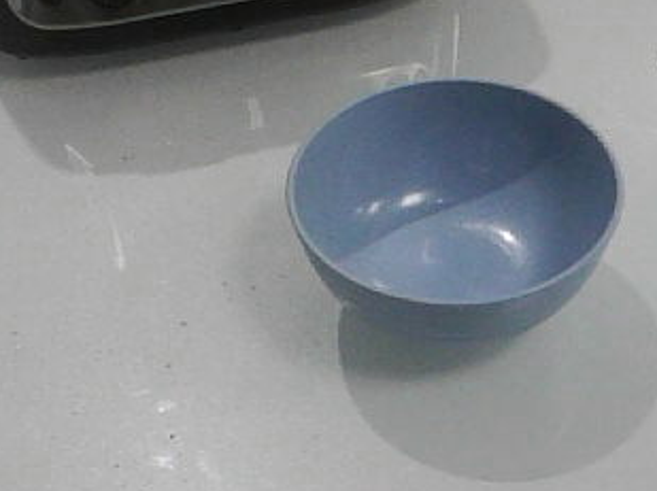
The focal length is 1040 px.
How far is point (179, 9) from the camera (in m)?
0.541
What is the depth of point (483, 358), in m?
0.437
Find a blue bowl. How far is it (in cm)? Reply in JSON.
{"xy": [456, 205], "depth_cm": 48.1}
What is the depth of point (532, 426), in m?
0.415
